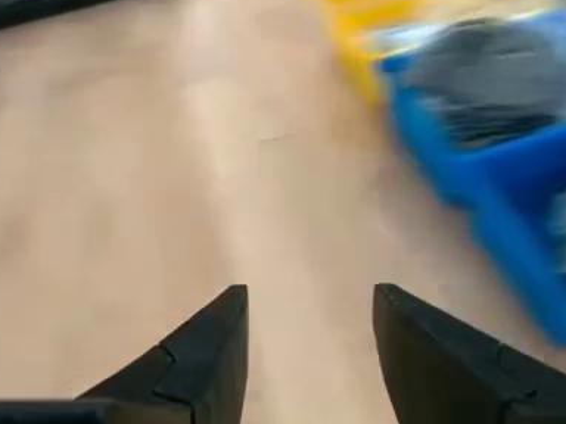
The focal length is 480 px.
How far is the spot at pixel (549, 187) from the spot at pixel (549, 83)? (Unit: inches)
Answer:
2.6 inches
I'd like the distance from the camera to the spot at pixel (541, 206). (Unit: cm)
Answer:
30.1 centimetres
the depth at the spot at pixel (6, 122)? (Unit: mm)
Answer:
440 millimetres
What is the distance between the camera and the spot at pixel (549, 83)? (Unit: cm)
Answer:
30.5 centimetres
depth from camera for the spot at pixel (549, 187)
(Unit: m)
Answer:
0.302 metres
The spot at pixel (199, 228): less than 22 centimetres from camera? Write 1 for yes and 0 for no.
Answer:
0
